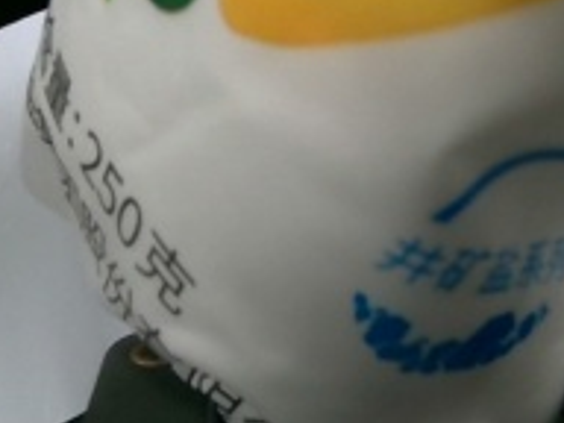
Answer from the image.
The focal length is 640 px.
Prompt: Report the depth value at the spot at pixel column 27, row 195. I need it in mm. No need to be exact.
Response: Approx. 246 mm.

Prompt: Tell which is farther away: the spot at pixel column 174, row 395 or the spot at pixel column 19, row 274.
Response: The spot at pixel column 19, row 274.

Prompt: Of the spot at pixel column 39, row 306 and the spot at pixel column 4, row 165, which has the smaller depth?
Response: The spot at pixel column 39, row 306.

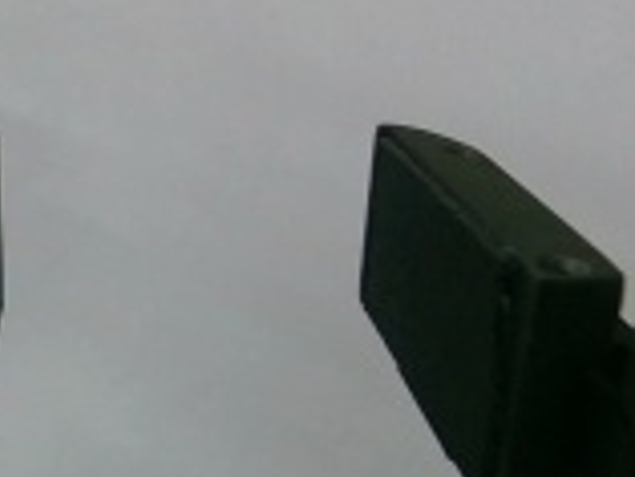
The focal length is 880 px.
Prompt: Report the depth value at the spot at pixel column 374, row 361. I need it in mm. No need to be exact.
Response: Approx. 205 mm.

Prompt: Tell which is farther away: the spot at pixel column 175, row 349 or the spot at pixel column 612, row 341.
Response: The spot at pixel column 175, row 349.

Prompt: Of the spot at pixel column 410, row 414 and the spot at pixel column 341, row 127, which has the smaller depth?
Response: The spot at pixel column 410, row 414.

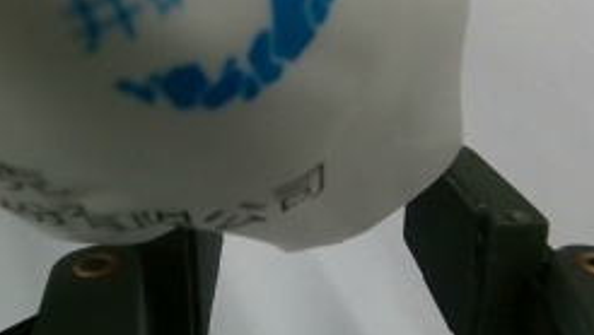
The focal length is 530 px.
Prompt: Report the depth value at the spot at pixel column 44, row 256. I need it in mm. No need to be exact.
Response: Approx. 200 mm.

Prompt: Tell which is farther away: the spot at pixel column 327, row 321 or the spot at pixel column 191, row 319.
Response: The spot at pixel column 327, row 321.

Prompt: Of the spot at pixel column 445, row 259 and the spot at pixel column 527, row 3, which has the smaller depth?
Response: The spot at pixel column 445, row 259.

